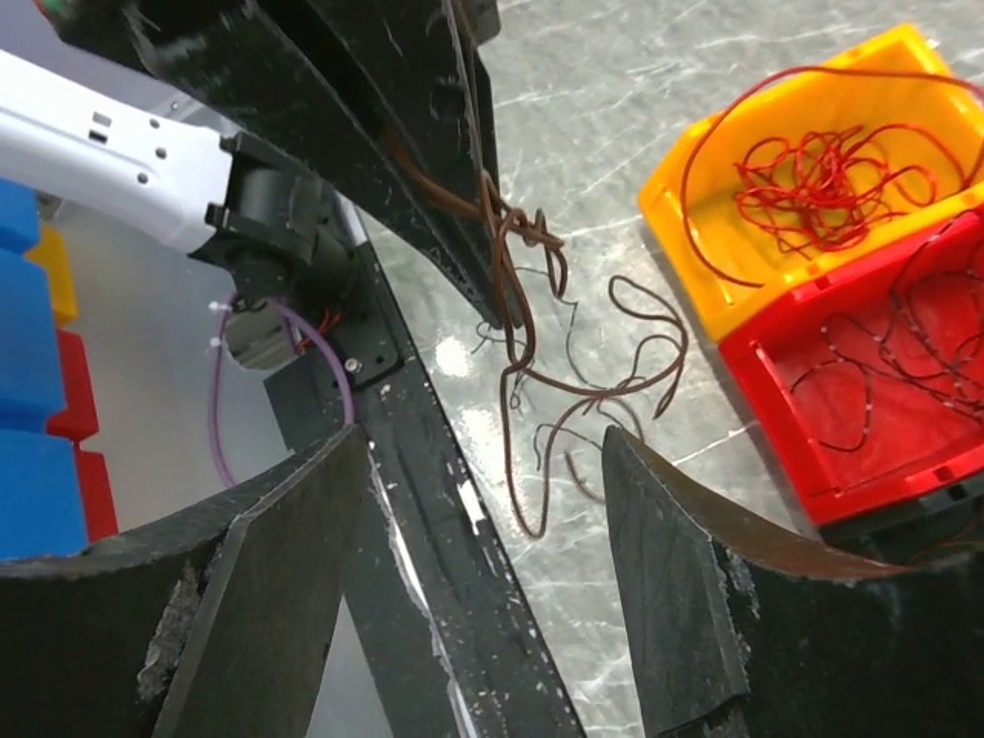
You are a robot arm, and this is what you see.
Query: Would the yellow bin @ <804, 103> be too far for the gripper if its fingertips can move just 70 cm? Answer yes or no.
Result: no
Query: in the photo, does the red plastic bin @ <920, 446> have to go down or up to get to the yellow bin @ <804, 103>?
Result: up
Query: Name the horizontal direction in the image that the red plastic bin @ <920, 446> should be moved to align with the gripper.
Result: left
